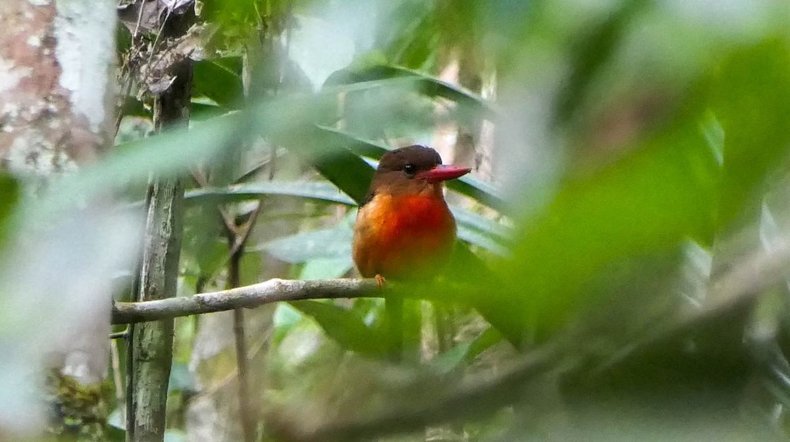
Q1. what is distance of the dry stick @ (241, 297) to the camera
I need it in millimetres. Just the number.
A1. 739

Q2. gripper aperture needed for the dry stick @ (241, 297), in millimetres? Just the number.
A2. 11

